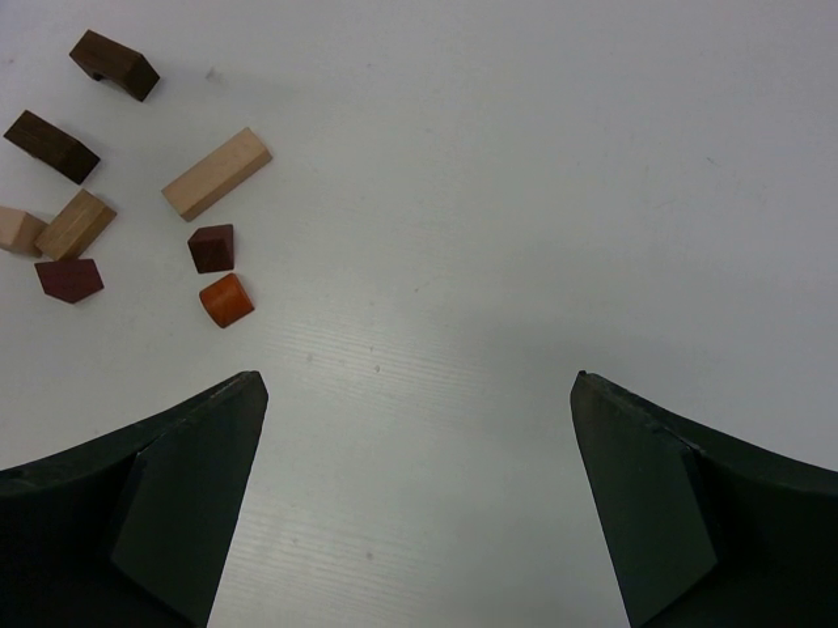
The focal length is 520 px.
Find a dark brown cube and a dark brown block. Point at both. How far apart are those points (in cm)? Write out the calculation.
Dark brown cube: at (211, 242), depth ≈ 39.7 cm
Dark brown block: at (30, 134), depth ≈ 41.5 cm
Gap across the image ≈ 18.0 cm
Depth gap = 41.5 - 39.7 = 1.8 cm
Total distance = √(gap across the image² + depth gap²) = √(18.0² + 1.8²) = 18.1 cm
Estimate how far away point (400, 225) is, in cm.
41.5
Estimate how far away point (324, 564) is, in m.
0.355
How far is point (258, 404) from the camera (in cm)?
14.4
